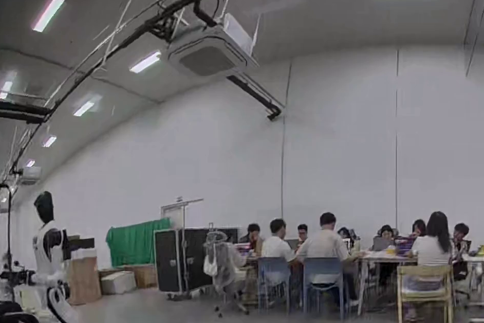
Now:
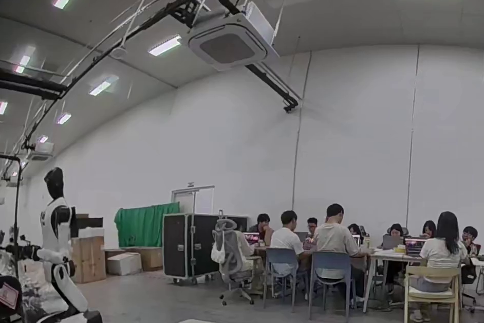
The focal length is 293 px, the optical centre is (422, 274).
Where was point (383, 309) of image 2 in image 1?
[377, 311]
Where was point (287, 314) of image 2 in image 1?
[283, 322]
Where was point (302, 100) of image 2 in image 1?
[285, 107]
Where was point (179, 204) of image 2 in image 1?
[169, 220]
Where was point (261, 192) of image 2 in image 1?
[249, 202]
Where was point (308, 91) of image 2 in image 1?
[290, 98]
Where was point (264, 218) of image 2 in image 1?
[255, 228]
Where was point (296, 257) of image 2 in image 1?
[288, 265]
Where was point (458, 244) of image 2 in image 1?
[450, 241]
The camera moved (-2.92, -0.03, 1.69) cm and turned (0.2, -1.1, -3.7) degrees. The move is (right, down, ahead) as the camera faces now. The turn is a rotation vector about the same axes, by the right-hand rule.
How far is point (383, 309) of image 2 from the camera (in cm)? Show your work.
In image 1: (377, 311)
Lens distortion: small
With the camera's turn undone = (377, 311) rotated by (-0.2, 1.1, 3.7) degrees = (380, 309)
Parallax in x = 380 − 383 = -3 px, too small to triangulate
Depth ≈ 383.0 cm
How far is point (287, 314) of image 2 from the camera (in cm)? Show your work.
In image 1: (283, 322)
Lens distortion: too large to triangulate
Depth ≈ 324.8 cm
